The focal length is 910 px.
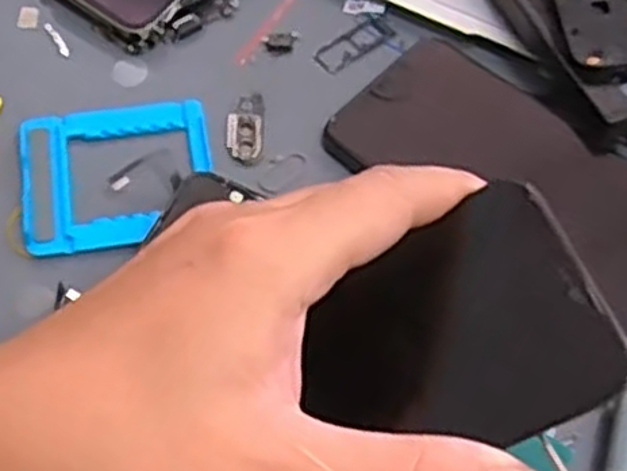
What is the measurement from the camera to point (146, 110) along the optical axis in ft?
1.349

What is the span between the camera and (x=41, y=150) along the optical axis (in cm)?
39.4

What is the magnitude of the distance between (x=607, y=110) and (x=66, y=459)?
0.275 metres

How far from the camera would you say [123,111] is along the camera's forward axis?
41.0cm

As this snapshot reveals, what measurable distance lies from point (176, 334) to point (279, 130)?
8.01 inches

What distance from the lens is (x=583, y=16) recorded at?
1.383 feet

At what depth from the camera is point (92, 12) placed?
428mm

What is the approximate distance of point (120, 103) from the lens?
0.416 meters

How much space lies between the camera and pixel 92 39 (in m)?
0.432

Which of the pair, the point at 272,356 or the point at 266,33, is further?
the point at 266,33

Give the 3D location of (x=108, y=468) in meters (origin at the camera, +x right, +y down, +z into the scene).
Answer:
(-0.048, 0.055, 0.212)

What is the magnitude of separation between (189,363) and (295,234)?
44 millimetres

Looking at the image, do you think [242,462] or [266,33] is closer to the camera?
[242,462]

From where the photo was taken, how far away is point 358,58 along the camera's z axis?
43.6 centimetres

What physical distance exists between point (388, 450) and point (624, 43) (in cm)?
26.2

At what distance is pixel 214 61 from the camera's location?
1.408ft

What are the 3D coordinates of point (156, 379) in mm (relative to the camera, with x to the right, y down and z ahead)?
(-38, 34, 217)

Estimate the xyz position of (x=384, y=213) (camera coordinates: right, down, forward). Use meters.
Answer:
(0.019, -0.006, 0.250)

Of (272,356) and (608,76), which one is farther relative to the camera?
(608,76)

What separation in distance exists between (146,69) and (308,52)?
0.254 ft

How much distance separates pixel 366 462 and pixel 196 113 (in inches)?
9.10
